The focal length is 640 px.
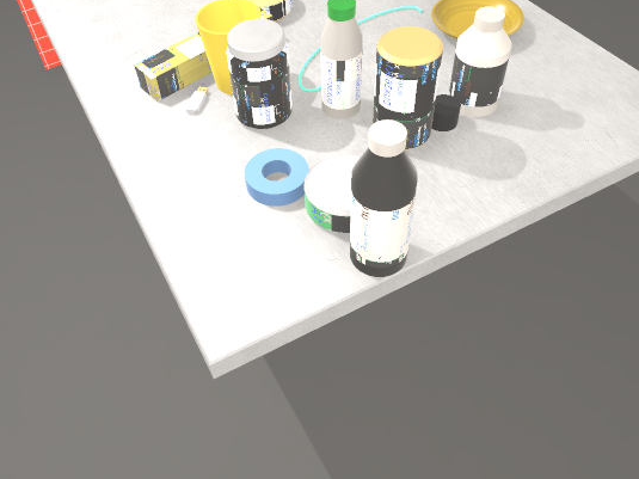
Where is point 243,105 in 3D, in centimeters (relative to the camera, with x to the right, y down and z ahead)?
(-8.8, -15.4, 72.5)

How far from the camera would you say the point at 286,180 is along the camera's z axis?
67.2 cm

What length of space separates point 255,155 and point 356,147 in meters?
0.118

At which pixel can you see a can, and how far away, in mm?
(407, 80), 644 mm

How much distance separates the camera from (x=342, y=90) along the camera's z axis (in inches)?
28.59

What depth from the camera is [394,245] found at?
582 millimetres

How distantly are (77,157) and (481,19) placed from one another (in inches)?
48.11

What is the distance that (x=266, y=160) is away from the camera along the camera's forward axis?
27.25 inches

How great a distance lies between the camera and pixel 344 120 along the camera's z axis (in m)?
0.759

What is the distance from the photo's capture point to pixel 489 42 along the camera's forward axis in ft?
2.255

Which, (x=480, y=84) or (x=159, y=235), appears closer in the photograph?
(x=159, y=235)

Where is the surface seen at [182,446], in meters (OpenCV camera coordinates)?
(-0.244, 0.365, 1.132)

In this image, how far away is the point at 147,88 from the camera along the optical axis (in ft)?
2.596

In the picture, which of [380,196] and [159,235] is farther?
[159,235]

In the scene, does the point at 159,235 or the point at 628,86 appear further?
the point at 628,86

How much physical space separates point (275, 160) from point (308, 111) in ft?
0.360

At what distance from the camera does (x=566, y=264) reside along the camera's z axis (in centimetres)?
136.4

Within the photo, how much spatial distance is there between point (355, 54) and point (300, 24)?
0.748 ft

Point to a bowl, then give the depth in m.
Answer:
(464,8), 0.885 m
